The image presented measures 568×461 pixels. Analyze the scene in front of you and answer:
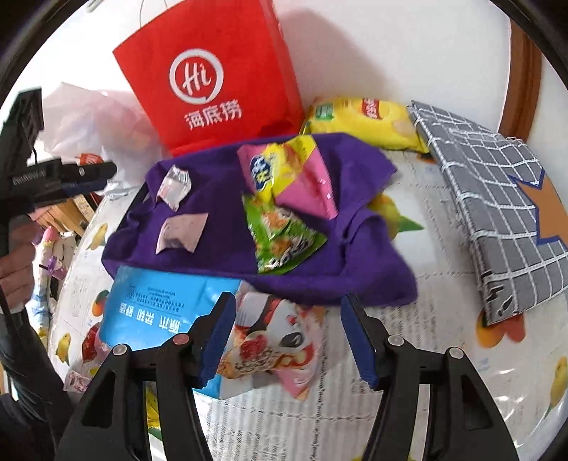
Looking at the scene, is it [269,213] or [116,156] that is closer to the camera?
[269,213]

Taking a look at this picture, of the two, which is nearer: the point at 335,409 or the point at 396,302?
the point at 335,409

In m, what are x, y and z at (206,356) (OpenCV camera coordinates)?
(-0.030, 0.042, 0.068)

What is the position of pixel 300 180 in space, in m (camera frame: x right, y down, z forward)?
(0.011, -0.057, 0.199)

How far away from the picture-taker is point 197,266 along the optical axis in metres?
0.223

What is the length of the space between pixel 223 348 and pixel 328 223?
0.158m

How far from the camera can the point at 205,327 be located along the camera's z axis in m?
0.079

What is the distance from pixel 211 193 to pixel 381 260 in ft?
0.777

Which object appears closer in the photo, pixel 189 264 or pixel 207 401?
pixel 207 401

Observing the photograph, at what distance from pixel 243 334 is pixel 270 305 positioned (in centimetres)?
2.4

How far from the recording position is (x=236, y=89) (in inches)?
8.65

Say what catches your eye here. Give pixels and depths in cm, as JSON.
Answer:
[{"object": "yellow chip bag", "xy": [362, 121], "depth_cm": 26.0}, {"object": "blue bag", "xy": [160, 305], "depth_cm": 14.1}]

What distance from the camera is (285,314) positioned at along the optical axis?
12.0 cm

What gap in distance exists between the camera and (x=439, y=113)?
0.263m

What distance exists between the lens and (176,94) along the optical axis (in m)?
0.224

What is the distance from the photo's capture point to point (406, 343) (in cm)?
7.0

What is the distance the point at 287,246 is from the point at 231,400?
0.143 m

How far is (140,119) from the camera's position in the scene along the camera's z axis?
0.948ft
